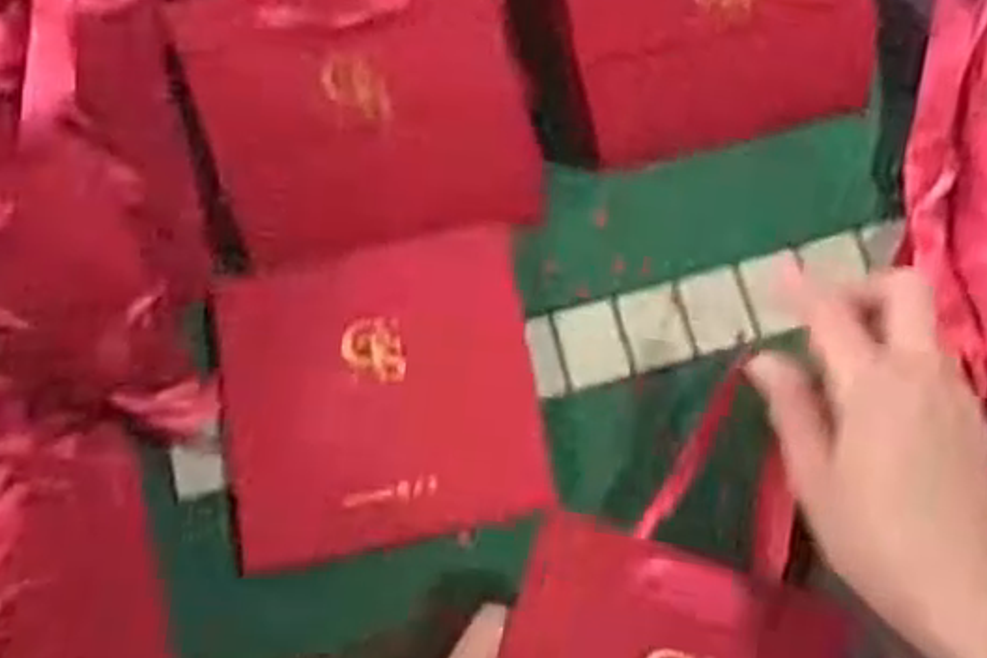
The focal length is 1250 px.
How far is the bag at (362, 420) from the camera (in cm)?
56.8
